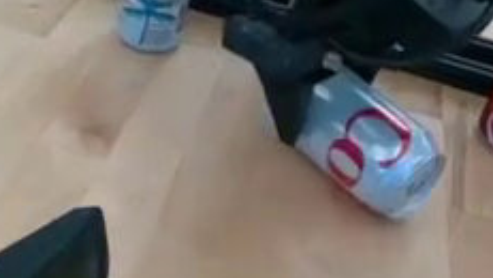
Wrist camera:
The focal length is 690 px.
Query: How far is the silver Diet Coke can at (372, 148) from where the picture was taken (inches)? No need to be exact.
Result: approximately 17 inches
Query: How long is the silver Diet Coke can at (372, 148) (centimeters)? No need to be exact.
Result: approximately 10 centimeters
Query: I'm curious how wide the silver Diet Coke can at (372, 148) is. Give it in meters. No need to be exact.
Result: approximately 0.06 meters
